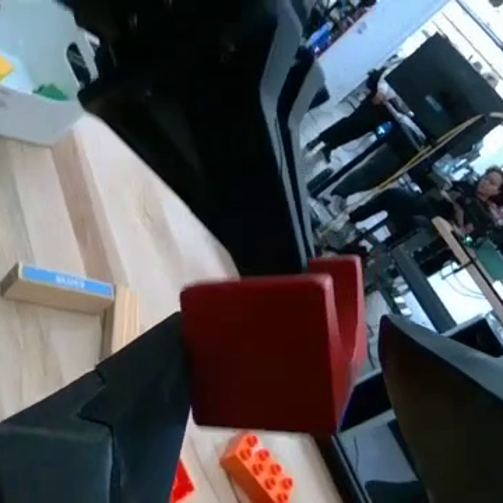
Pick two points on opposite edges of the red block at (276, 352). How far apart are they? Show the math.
True size: about 3.2 cm
Endpoints: (270, 277), (283, 429)
Apparent size = sqrt((283 - 270)^2 + (429 - 277)^2) = 153 px
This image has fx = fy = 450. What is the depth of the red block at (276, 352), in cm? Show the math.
Depth = focal length * true size / apparent size = 450 * 3.2 / 153 = 9.4 cm
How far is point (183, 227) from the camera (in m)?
0.540
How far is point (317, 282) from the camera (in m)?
0.085
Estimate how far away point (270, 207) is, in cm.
12.7
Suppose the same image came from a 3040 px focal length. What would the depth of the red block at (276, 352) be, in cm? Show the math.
Depth = focal length * true size / apparent size = 3040 * 3.2 / 153 = 63.6 cm
